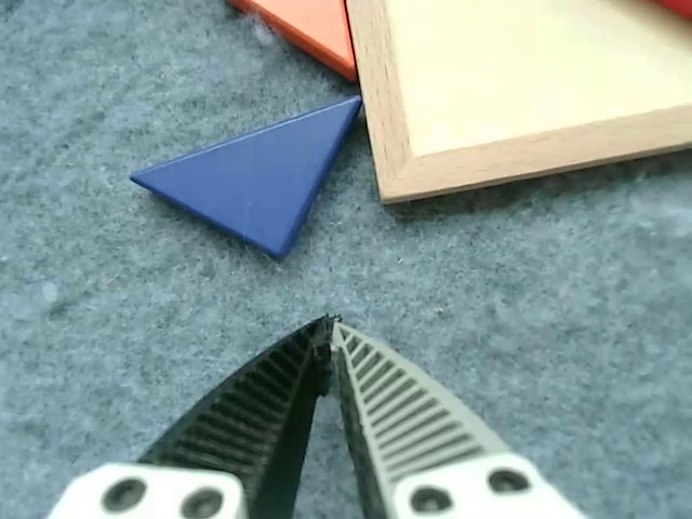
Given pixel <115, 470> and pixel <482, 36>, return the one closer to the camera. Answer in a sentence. Comparing how far pixel <115, 470> and pixel <482, 36> are from the camera, the nearer is pixel <115, 470>.
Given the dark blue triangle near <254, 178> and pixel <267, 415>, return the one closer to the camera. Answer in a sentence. Comparing how far the dark blue triangle near <254, 178> and pixel <267, 415> are from the camera, the nearer is pixel <267, 415>.
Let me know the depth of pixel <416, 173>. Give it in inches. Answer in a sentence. The scene depth at pixel <416, 173> is 4.9 inches.
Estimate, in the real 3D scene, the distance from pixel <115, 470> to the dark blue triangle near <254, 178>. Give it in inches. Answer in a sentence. Between pixel <115, 470> and the dark blue triangle near <254, 178>, the distance is 3.0 inches.
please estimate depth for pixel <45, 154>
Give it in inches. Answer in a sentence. Looking through the camera, pixel <45, 154> is about 5.7 inches away.
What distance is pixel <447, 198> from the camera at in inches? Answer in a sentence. In camera coordinates, pixel <447, 198> has a depth of 5.2 inches.
